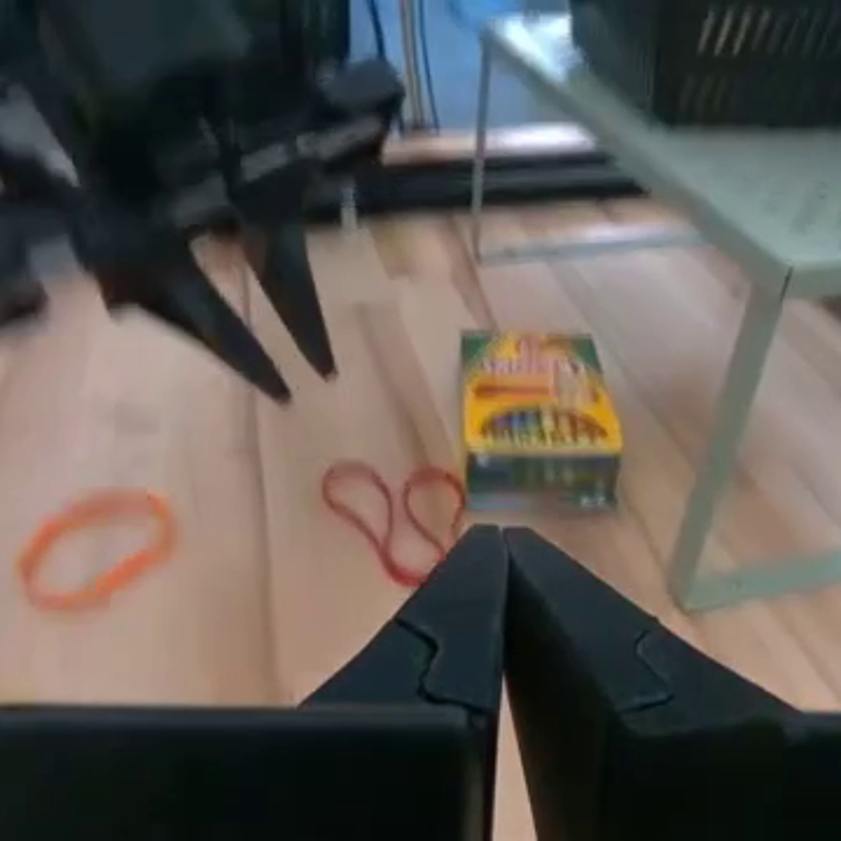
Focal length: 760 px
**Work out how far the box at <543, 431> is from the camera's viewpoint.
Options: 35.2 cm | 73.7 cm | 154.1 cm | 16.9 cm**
35.2 cm

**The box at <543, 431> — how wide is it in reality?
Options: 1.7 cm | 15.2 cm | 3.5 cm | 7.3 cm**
7.3 cm

